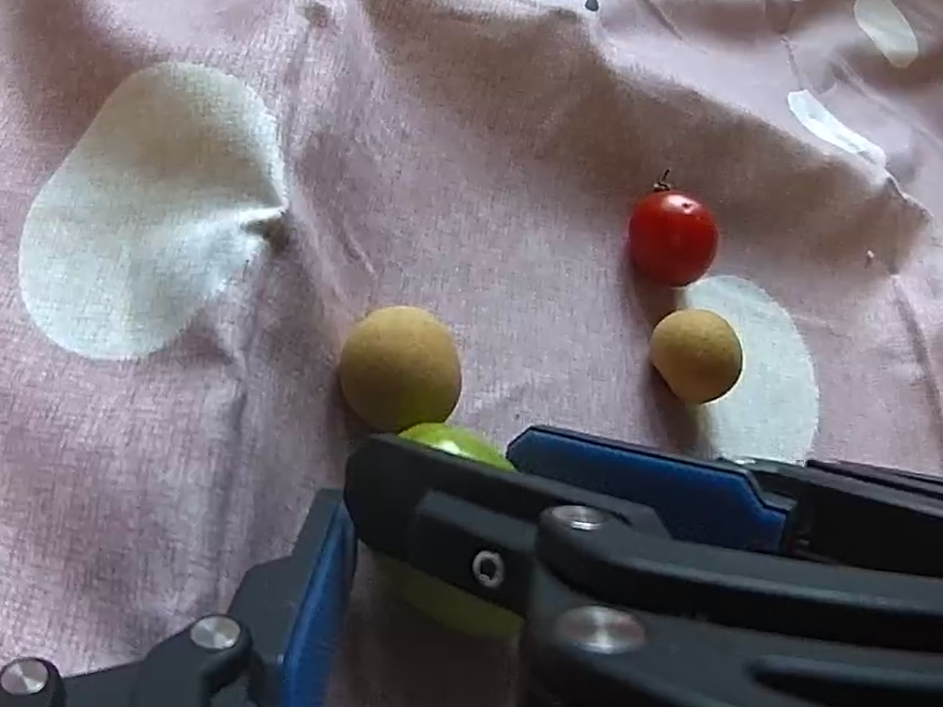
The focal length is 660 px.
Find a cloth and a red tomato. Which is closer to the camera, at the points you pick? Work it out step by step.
Cloth: at (13, 195), depth ≈ 12.7 cm
Red tomato: at (673, 228), depth ≈ 18.6 cm
Compare the depths: 12.7 < 18.6
Closer: cloth
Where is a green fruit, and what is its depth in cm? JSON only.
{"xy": [489, 625], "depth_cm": 11.8}
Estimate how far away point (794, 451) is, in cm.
19.2
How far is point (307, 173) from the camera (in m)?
0.138
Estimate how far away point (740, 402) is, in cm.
19.3
